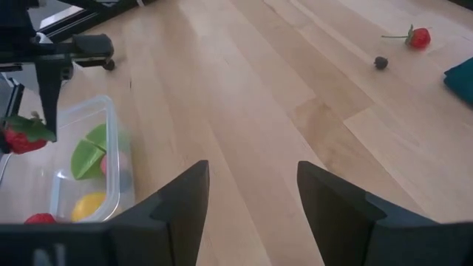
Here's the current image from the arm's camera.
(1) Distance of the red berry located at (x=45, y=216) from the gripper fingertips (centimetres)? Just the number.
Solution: 30.2
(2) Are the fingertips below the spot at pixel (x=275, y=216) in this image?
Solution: no
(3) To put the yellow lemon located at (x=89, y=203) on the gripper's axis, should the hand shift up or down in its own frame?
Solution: down
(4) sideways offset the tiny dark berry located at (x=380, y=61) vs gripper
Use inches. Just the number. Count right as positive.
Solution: +6.8
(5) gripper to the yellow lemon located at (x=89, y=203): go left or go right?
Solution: left
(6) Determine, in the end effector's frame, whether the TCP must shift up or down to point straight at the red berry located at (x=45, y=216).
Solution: down
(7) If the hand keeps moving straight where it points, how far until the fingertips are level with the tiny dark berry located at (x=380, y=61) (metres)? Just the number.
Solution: 0.217
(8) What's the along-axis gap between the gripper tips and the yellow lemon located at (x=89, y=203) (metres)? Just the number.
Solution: 0.116
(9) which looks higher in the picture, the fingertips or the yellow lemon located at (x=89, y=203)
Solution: the fingertips
